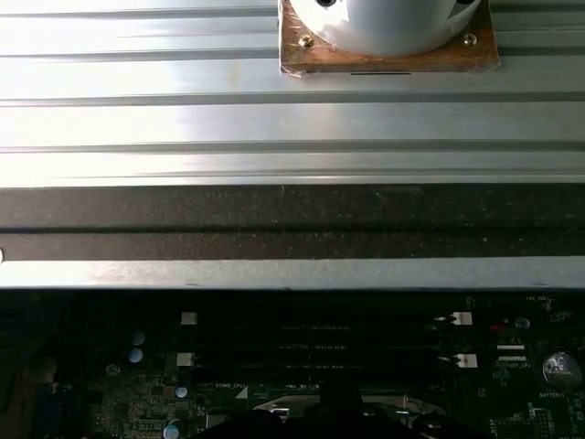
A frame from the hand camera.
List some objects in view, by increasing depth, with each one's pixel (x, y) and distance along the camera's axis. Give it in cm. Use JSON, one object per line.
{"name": "brown wooden board", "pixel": [474, 49], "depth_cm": 26.2}
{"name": "white robot base", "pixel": [316, 36], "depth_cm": 26.8}

